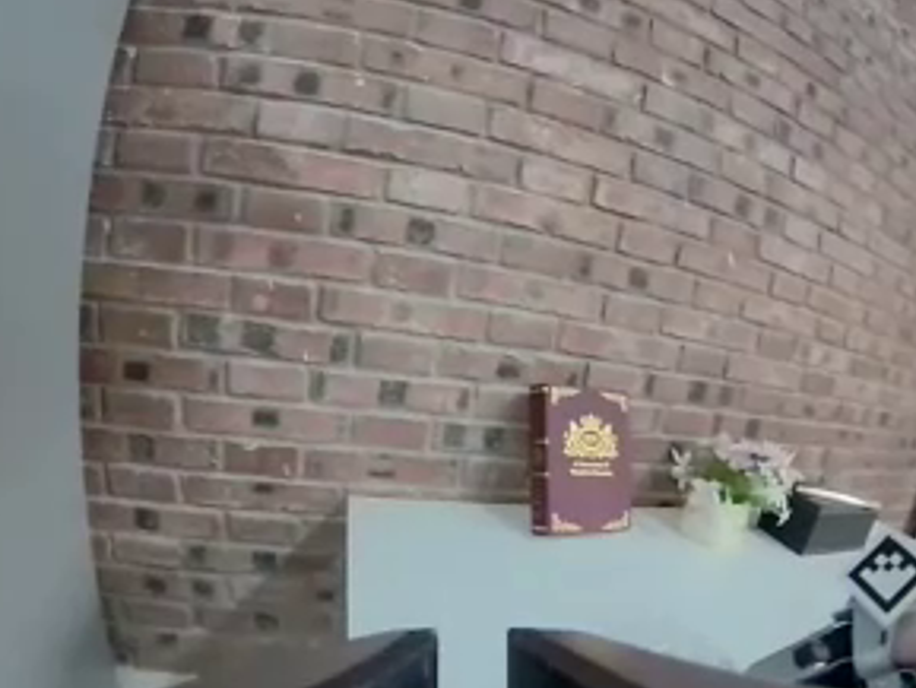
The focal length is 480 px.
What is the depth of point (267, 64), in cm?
53.7
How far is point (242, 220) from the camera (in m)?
0.58
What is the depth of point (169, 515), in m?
0.64
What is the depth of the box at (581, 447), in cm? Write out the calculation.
True size: about 21.4 cm
Edges: (581, 391), (581, 534)
Apparent size = 534 - 391 = 143 px
Distance = focal length * true size / apparent size = 480 * 21.4 / 143 = 71.8 cm
